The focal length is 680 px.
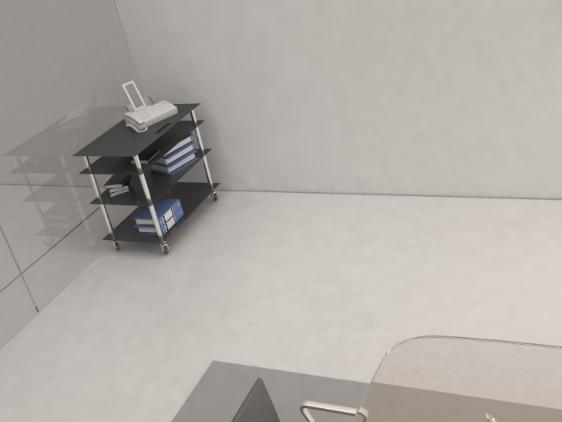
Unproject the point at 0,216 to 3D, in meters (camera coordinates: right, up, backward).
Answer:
(-1.85, -0.04, -4.50)

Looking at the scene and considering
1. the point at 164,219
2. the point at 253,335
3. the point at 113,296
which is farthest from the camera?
the point at 164,219

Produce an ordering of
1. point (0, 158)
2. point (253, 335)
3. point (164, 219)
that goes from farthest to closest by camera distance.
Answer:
1. point (164, 219)
2. point (0, 158)
3. point (253, 335)

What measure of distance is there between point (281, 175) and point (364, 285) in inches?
64.4

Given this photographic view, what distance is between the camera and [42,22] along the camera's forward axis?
4.81 metres

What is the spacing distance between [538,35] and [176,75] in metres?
2.79

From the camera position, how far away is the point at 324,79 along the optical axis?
5170mm

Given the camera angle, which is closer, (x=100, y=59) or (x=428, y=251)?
(x=428, y=251)

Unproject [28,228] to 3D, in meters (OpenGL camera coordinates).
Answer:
(-1.75, -0.12, -4.73)

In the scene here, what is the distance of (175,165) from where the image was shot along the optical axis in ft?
17.9

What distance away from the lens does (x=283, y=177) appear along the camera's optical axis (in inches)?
227

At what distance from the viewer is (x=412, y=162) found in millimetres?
5237

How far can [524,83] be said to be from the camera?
15.2ft

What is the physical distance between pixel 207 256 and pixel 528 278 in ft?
7.42

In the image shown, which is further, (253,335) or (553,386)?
(253,335)

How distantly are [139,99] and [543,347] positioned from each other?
13.7 feet

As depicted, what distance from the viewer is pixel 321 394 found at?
11.8ft

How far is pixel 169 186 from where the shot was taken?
5218 millimetres

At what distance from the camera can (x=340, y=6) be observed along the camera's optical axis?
15.9 feet

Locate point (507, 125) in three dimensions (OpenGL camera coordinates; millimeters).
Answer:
(1581, 595, -4814)

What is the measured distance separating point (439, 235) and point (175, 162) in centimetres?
211

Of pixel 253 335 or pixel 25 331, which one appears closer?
pixel 253 335

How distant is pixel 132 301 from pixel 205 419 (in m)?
1.40
